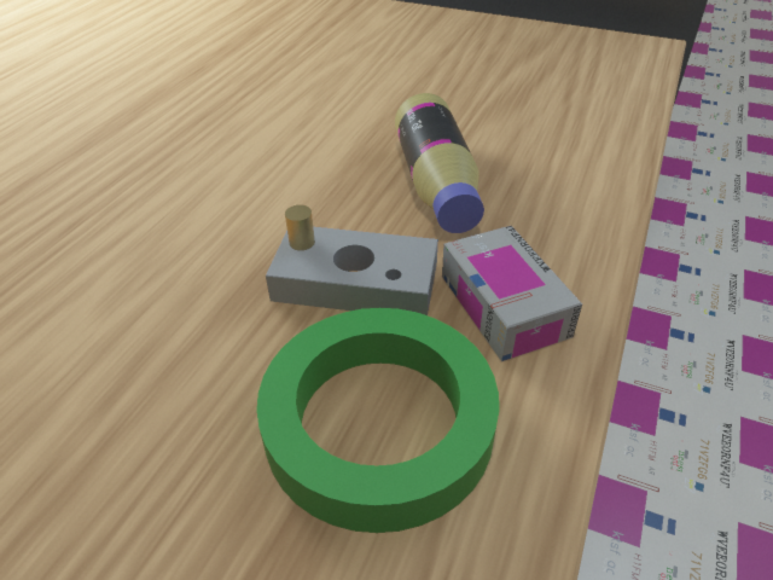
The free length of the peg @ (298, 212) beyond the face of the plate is 2 cm.
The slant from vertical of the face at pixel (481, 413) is 90°.
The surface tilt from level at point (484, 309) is 89°.
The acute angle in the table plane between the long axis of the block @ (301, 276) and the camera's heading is 79°.
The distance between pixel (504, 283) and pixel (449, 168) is 10 cm.
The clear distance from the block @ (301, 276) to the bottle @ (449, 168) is 2 cm.
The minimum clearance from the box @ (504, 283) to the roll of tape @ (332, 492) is 2 cm.
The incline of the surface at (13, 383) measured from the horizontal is 0°.
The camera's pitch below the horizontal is 43°.
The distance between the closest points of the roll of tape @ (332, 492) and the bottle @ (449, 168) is 9 cm.
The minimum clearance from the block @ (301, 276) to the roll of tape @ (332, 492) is 2 cm.
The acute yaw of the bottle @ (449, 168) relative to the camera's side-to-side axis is 81°.
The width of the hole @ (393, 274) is 1 cm.
